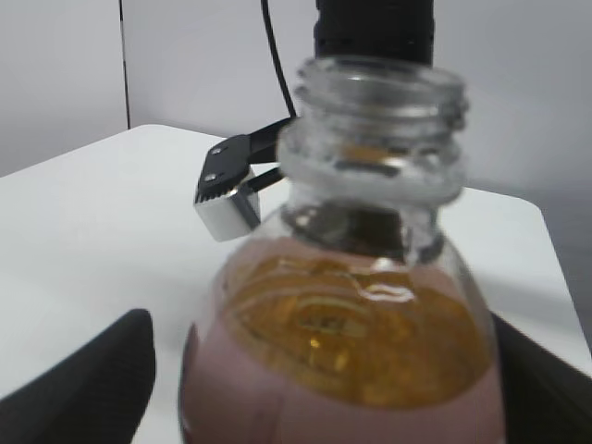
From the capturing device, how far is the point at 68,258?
364mm

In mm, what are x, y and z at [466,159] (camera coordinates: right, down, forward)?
(214, -59, 573)

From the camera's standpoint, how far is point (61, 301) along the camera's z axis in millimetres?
318

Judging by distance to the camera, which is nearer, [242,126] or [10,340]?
[10,340]

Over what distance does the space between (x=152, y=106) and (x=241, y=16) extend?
7.95 inches

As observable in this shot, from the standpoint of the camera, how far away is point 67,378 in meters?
0.08

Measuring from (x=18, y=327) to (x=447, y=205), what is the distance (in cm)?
41.1

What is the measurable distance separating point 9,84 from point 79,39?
0.371 ft

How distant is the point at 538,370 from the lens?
83 millimetres

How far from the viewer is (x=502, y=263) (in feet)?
1.37

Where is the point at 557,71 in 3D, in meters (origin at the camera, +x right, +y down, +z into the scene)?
(0.288, -0.149, 0.505)

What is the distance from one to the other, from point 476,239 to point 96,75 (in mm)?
546

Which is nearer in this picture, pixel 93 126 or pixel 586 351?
pixel 586 351

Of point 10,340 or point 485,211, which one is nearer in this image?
point 10,340

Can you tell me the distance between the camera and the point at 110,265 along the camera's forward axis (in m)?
0.36

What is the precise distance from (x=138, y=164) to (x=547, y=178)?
490 millimetres

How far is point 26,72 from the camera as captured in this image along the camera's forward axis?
56.0 centimetres

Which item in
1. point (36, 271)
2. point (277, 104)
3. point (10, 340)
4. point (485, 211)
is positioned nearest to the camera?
point (10, 340)

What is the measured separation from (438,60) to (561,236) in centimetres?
26.2

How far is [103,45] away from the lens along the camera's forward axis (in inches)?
25.30

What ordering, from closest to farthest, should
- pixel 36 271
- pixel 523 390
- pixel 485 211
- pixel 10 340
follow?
pixel 523 390, pixel 10 340, pixel 36 271, pixel 485 211

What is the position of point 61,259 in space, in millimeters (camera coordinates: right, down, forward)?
(-185, 42, 363)

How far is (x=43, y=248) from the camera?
0.37 metres
